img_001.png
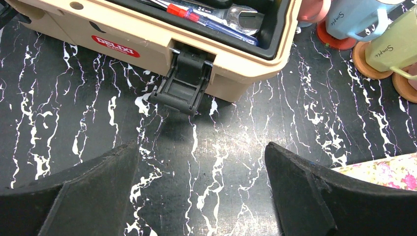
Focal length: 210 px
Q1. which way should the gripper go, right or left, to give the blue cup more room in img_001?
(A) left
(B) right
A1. A

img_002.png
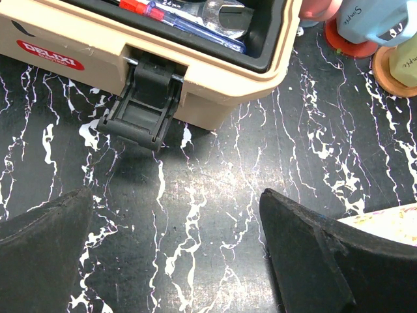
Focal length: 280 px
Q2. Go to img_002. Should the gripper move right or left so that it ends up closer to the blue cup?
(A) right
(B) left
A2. A

